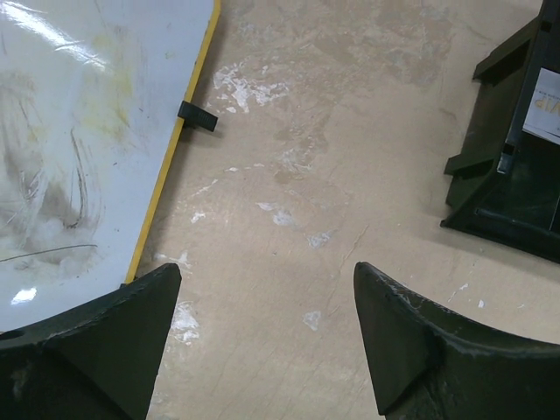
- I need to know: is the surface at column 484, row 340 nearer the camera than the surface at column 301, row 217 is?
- Yes
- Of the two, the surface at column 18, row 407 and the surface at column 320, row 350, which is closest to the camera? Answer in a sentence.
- That would be the surface at column 18, row 407.
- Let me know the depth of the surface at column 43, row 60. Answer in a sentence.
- I'd say 0.217 m.
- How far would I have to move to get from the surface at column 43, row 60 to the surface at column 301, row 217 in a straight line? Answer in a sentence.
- My estimate is 0.215 m.
